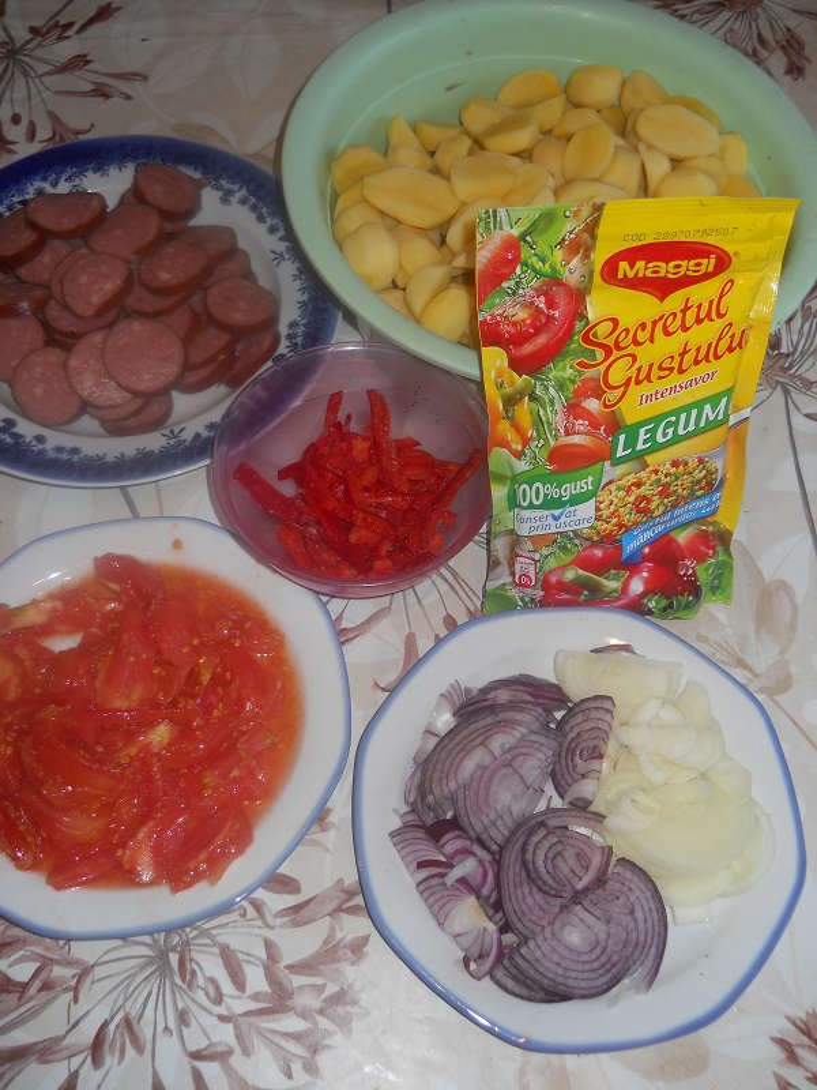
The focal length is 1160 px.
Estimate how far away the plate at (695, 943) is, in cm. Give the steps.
Edge pixels: (352, 830), (804, 830)
Real span: about 21.3 cm
Span in the image = 804 - 352 = 452 px
Distance = focal length * real span / span in the image = 1160 * 21.3 / 452 = 54.7 cm
